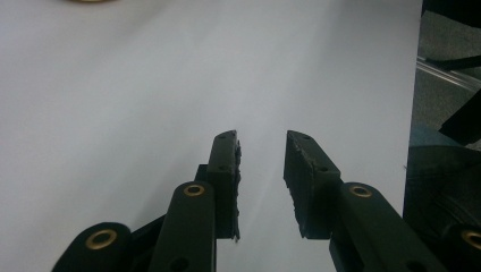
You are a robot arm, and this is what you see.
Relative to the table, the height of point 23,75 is 0.0 cm.
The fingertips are 6.1 cm off the table.
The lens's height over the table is 16.4 cm.
